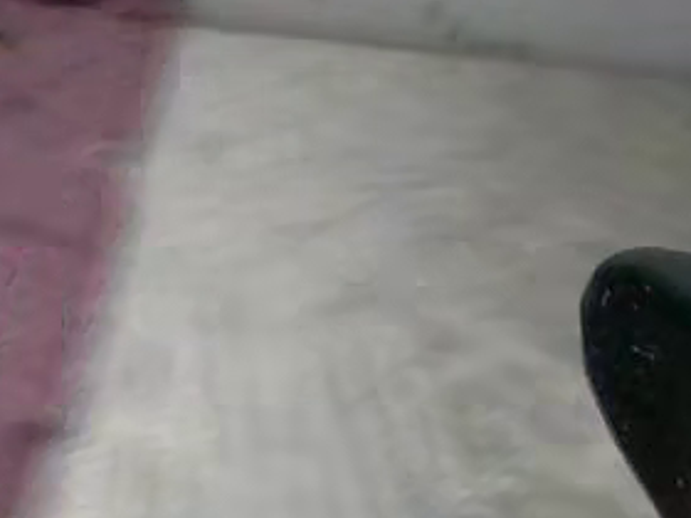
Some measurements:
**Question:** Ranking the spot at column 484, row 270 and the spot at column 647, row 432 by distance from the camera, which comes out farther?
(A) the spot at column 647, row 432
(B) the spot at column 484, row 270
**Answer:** B

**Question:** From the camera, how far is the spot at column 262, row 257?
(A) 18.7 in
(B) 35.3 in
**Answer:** B

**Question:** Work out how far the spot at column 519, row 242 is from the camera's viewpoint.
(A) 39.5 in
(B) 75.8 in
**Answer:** A

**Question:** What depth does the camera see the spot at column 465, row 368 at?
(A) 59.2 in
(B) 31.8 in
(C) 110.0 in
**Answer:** B

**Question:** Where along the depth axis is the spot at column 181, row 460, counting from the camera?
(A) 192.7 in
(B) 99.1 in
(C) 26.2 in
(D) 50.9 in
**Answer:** C

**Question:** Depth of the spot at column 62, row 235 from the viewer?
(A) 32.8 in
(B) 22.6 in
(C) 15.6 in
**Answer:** A

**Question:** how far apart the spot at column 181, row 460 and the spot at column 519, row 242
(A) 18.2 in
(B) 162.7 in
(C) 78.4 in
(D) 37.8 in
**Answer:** A

